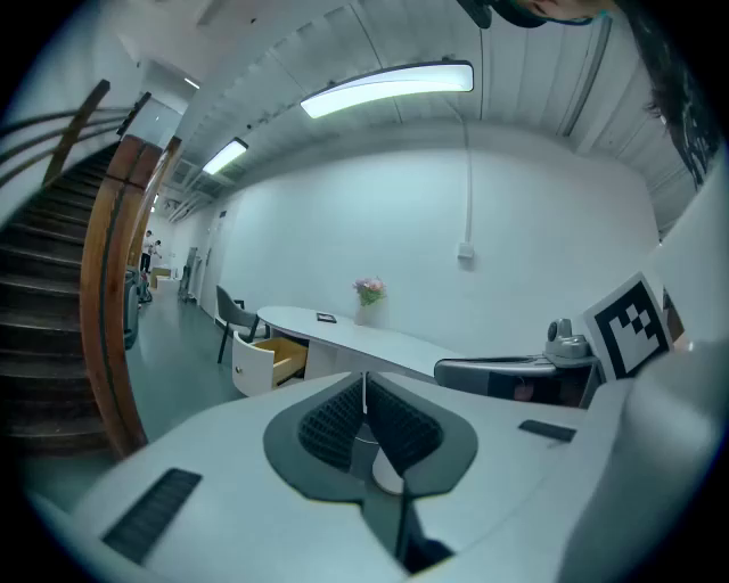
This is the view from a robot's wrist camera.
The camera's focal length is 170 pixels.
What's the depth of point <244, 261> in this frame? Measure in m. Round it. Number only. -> 2.04
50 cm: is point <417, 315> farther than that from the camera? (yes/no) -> Yes
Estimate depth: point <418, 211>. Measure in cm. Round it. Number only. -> 117
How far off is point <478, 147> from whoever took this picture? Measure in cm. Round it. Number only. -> 100
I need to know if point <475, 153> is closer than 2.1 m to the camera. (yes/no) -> Yes
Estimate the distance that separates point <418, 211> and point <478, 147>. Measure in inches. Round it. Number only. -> 32
